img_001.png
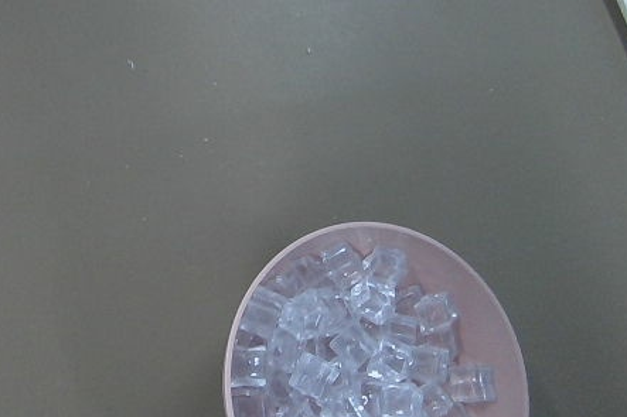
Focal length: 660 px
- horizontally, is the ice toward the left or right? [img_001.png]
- Right
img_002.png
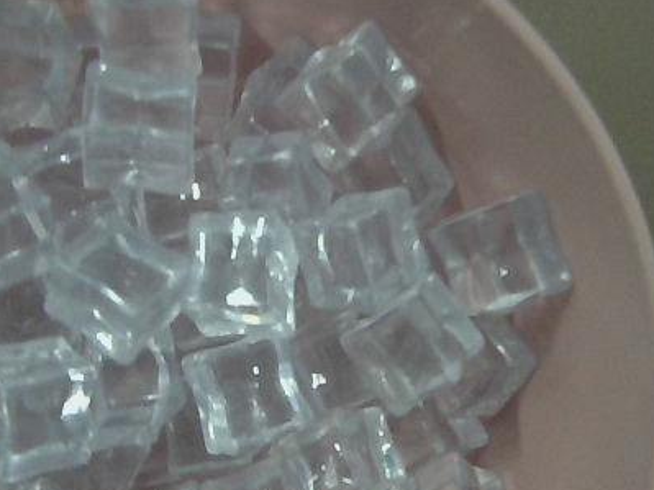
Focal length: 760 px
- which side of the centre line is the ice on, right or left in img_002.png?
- Left
